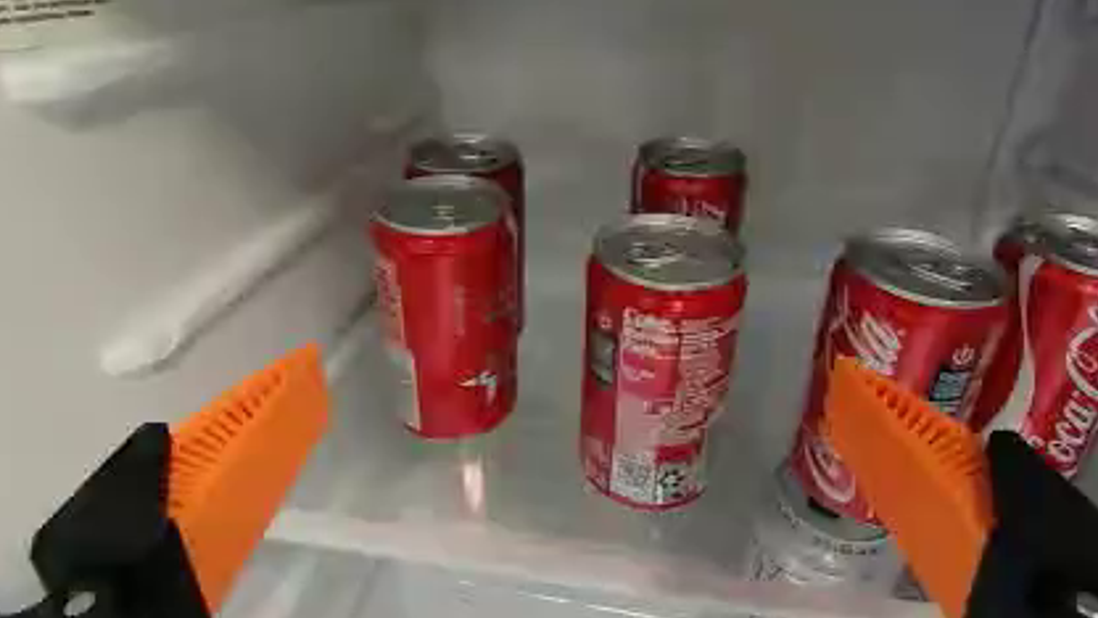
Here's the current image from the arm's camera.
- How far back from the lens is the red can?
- Close to 21.3 cm.
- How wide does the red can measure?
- Around 5.2 cm across.
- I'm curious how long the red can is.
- That's around 11.2 cm.
